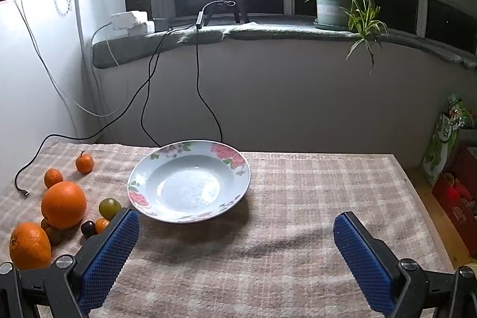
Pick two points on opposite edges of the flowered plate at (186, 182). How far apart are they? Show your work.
Real size ≈ 17.6 cm
Edges: (127, 191), (250, 172)
Apparent size = sqrt((250 - 127)^2 + (191 - 172)^2) = 124 px
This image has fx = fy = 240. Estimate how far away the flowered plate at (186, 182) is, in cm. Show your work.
Distance from the camera = focal length * real size / apparent size = 240 * 17.6 / 124 = 34.1 cm
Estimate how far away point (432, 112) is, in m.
0.602
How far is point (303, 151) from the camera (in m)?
0.735
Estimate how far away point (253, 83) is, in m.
0.640
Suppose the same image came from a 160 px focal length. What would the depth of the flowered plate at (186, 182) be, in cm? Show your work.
Distance from the camera = focal length * real size / apparent size = 160 * 17.6 / 124 = 22.7 cm
